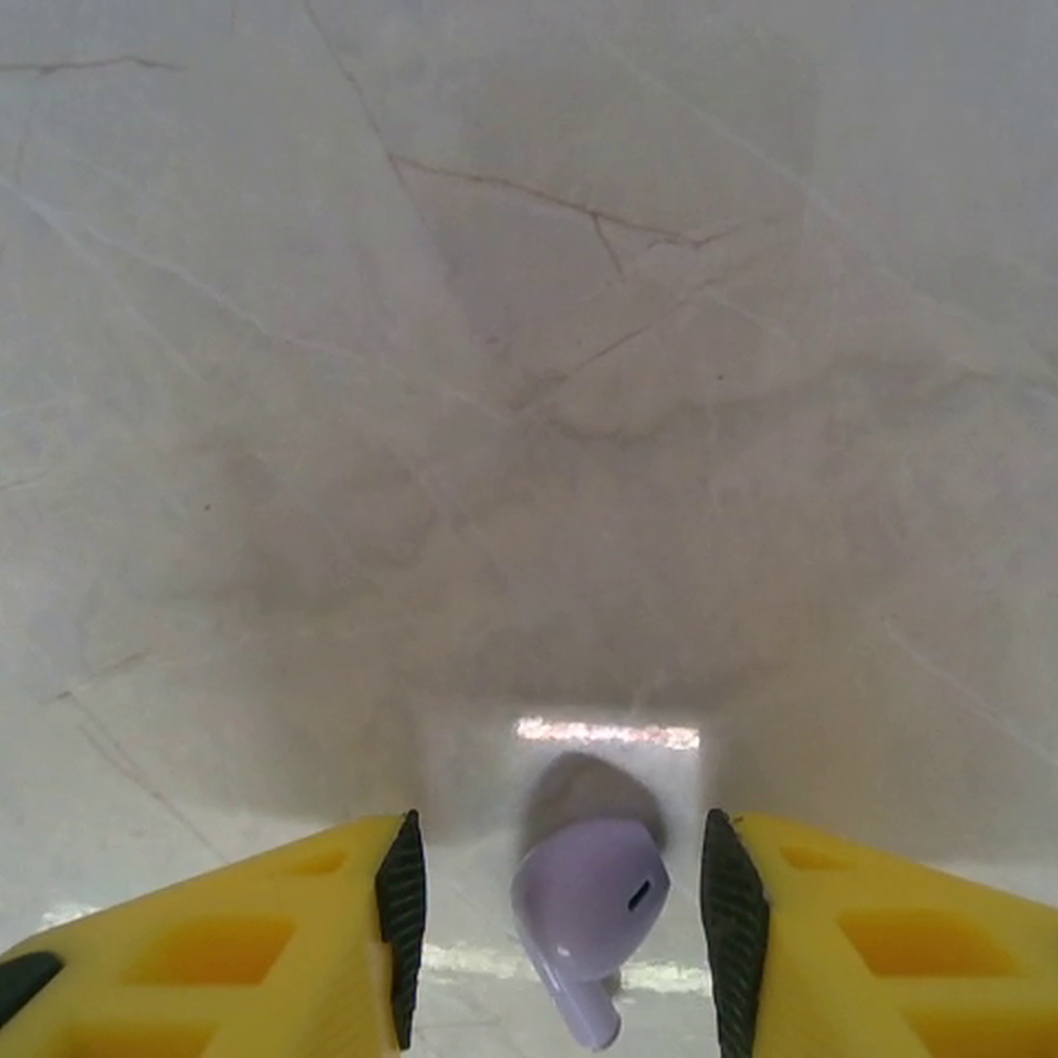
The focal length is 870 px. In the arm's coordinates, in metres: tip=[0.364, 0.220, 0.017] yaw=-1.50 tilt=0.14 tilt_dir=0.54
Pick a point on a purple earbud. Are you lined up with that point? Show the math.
Purple earbud: at (589, 891)
Where the gripper would land: (561, 858)
Error right in the picture ≈ 0.003 m
Error up in the picture ≈ -0.001 m
Picture right, in the arm's axes = (cos(yaw), sin(yaw)) = (cos(-1.50), sin(-1.50)) = (0.071, -0.997)
Picture up, in the arm's axes = (-sin(yaw), cos(yaw)) = (0.997, 0.071)
Move = error right × picture right + error up × picture up = 0.003 × (0.071, -0.997) + (-0.001) × (0.997, 0.071) = (-0.001, -0.003) m
Goal = tip + move = (0.364, 0.220) + (-0.001, -0.003) = (0.363, 0.217) m
Length of the move = √((-0.001)² + (-0.003)²) = 0.003 m
Lined up (within 0.02 m)? 0.003 < 0.02, so yes
